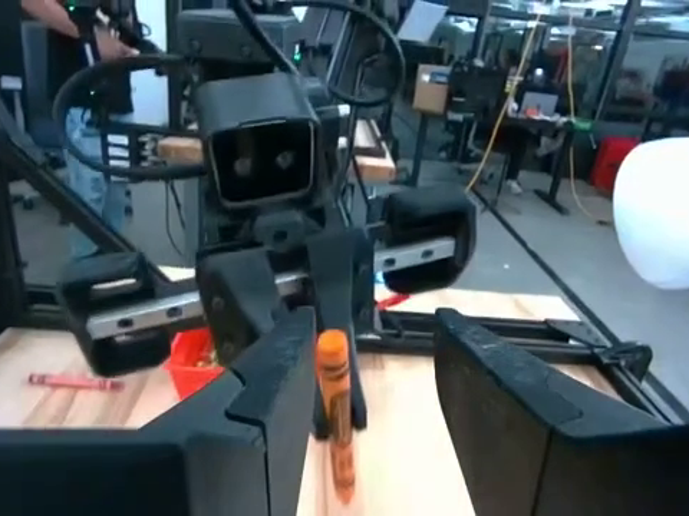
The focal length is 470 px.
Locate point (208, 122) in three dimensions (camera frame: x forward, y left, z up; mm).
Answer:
(181, 53, 53)

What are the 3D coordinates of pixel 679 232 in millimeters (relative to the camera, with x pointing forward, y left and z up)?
(354, -254, 19)

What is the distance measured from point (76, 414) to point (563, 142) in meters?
4.494

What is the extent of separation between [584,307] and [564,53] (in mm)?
2718

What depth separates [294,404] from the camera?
0.074 meters

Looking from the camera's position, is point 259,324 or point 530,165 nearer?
point 259,324

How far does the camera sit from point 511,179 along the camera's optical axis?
429.4cm

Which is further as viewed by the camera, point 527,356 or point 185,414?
point 527,356

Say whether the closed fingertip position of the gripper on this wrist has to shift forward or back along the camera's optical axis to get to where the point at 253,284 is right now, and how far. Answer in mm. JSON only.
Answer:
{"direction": "forward", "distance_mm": 73}

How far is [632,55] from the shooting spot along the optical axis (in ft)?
13.931

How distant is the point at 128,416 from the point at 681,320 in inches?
119.86

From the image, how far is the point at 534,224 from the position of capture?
4.011 meters

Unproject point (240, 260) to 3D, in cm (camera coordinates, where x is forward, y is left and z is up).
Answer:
(18.4, 4.1, -0.1)

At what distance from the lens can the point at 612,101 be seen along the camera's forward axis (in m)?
4.364

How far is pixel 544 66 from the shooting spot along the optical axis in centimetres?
424.0

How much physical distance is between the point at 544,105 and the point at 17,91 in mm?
3870

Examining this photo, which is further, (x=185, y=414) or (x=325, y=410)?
(x=325, y=410)

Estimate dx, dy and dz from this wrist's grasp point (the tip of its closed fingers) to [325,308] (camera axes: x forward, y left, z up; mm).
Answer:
(70, 17, -2)

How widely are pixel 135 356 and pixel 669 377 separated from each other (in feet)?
8.246

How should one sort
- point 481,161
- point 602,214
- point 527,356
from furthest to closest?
point 602,214
point 481,161
point 527,356

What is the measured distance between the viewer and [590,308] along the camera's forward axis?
104.52 inches

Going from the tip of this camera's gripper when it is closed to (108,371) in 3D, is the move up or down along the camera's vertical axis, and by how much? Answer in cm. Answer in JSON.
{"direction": "down", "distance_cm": 3.3}

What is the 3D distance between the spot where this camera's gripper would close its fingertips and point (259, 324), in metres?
0.079

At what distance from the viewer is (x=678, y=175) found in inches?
13.85

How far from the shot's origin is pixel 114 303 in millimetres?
197

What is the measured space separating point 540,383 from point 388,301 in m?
0.596

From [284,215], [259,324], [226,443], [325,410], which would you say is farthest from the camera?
[284,215]
